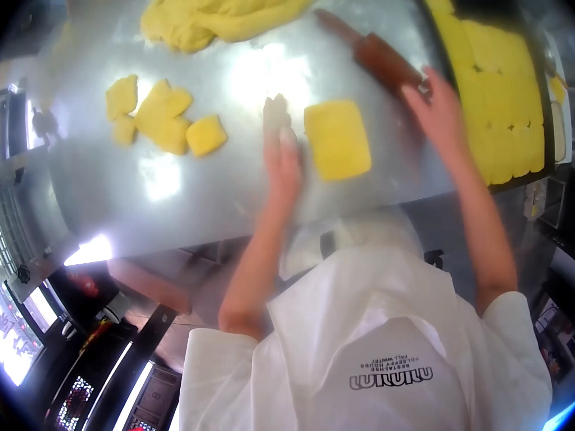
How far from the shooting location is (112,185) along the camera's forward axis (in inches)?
18.26

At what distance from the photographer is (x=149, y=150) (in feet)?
1.328

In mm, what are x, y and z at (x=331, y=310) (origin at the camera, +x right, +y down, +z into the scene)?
(45, 100, 215)

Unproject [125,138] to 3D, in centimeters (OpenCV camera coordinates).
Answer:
(-38.4, -17.6, 39.3)

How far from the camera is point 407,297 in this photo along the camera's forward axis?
207 mm

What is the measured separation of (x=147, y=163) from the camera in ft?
1.378

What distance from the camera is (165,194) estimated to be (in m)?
0.466

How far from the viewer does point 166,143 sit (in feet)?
1.307

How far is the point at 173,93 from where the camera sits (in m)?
0.360

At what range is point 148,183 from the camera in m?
0.450

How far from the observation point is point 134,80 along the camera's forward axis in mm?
347
